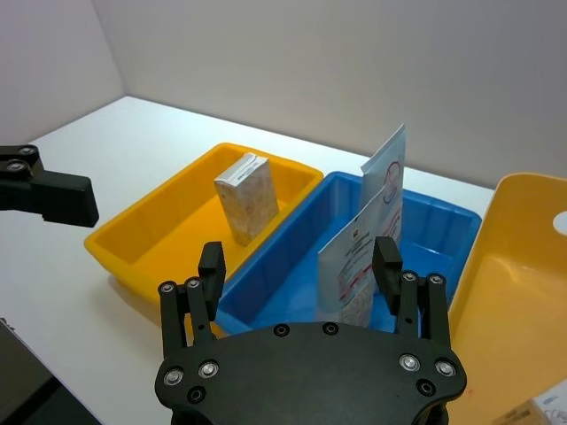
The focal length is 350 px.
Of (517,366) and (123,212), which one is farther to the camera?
(123,212)

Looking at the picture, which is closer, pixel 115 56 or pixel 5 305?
pixel 5 305

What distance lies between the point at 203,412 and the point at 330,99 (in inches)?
20.83

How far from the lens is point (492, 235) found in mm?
378

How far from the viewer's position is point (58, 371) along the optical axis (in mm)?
350

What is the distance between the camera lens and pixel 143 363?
35.0cm

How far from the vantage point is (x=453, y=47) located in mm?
417

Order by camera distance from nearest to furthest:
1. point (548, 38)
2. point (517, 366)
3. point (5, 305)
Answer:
point (517, 366), point (548, 38), point (5, 305)

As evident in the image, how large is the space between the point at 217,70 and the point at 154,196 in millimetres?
323

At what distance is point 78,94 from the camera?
0.795m

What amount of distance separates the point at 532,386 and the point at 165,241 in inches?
16.67

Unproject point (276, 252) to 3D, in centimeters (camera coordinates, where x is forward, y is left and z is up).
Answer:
(36.2, 0.9, -4.3)

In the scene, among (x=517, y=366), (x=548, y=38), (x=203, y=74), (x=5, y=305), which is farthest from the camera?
(x=203, y=74)

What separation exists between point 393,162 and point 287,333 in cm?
19.7

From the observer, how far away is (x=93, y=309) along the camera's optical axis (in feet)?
1.316

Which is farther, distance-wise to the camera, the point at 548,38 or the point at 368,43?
the point at 368,43

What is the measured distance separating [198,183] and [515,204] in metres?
0.380

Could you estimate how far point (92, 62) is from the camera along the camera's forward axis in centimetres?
79.2

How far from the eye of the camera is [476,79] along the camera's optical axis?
1.396 feet

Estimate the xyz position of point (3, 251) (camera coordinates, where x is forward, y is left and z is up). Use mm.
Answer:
(479, 390, -55)

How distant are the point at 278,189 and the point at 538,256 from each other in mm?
310

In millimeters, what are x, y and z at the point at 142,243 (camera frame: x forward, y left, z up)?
(447, 184, -41)

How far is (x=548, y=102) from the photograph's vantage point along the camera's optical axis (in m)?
0.401
